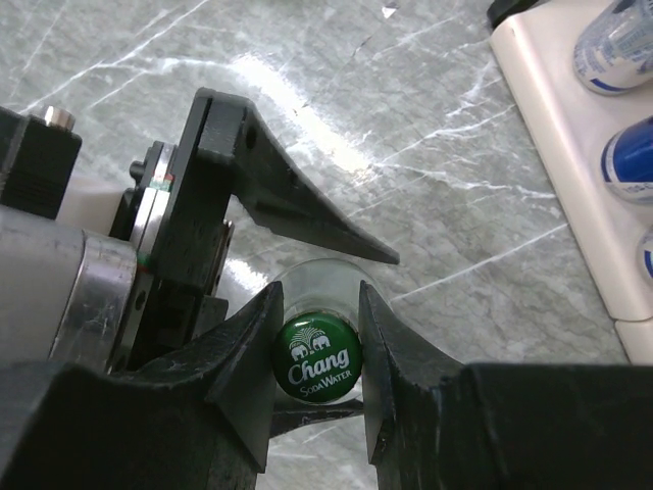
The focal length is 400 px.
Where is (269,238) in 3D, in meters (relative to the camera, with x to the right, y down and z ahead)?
(-0.052, -0.004, 0.327)

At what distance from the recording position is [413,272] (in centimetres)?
31.3

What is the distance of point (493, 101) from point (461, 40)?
54 mm

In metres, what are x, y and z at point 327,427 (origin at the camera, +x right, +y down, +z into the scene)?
(-0.006, 0.148, 0.321)

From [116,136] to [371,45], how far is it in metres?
0.23

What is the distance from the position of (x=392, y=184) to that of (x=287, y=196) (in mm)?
171

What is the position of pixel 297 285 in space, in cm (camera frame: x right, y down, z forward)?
(-1.5, 1.8, 17.0)

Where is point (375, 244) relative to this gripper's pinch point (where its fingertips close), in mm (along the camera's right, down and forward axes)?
(26, -18, 47)

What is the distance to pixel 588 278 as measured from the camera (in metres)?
0.30

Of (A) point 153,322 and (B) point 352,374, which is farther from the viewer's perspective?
(A) point 153,322

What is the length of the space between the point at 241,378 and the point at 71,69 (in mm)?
378

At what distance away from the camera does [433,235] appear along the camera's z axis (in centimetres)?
31.2

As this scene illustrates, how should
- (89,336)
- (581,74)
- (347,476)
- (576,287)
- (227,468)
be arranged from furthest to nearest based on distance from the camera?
(347,476), (576,287), (581,74), (89,336), (227,468)

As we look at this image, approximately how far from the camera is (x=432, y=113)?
312 millimetres

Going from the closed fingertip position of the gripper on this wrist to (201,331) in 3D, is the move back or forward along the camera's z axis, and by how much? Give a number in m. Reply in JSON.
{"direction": "forward", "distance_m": 0.021}

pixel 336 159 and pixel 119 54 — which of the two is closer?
pixel 336 159

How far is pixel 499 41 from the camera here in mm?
290

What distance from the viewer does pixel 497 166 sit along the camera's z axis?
30.6 cm

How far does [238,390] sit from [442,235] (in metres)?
0.25

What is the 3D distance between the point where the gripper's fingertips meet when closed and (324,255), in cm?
17.2

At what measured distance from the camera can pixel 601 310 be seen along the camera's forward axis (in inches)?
11.69

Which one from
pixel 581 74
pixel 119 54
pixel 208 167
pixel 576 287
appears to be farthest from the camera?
pixel 119 54

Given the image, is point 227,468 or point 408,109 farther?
point 408,109

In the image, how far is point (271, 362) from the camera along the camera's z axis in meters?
0.12

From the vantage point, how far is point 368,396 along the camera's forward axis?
0.12 m

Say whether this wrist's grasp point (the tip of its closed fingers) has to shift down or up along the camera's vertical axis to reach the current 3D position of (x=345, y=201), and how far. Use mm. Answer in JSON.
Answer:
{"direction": "up", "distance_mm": 51}

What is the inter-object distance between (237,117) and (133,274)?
2.22 inches
